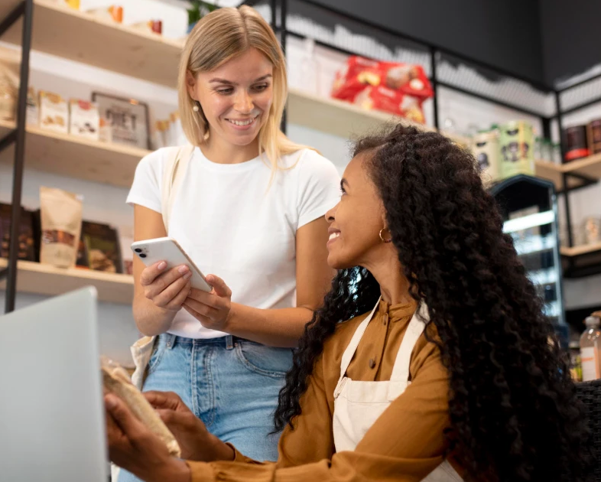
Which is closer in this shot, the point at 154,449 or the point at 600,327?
the point at 154,449

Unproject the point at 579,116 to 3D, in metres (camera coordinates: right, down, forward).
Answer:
(1.68, -0.75, 4.83)

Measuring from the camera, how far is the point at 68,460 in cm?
71

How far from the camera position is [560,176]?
181 inches

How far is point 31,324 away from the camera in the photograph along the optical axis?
764mm

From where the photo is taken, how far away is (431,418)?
1093mm

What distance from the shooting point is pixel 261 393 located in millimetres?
1469

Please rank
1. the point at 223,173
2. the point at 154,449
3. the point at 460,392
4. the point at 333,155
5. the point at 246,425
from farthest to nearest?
the point at 333,155 > the point at 223,173 > the point at 246,425 > the point at 460,392 > the point at 154,449

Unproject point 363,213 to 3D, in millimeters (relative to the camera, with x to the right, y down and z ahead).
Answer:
(111, -49, 1410)

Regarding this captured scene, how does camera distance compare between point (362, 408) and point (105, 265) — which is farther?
point (105, 265)

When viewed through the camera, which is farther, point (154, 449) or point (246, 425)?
point (246, 425)

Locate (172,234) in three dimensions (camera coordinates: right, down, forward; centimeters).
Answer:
(-27, -1, 166)

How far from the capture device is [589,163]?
14.3 feet

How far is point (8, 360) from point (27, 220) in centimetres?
203

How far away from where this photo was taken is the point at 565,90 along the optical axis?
492cm

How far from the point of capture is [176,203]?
168 cm

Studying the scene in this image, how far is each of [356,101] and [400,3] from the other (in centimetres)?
106

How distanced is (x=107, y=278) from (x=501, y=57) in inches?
128

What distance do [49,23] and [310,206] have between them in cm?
169

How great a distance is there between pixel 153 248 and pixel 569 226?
376 centimetres

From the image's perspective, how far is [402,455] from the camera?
1.06 meters

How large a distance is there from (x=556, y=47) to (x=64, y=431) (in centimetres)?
495

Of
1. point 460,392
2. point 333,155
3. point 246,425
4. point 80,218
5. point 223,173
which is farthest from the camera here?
point 333,155
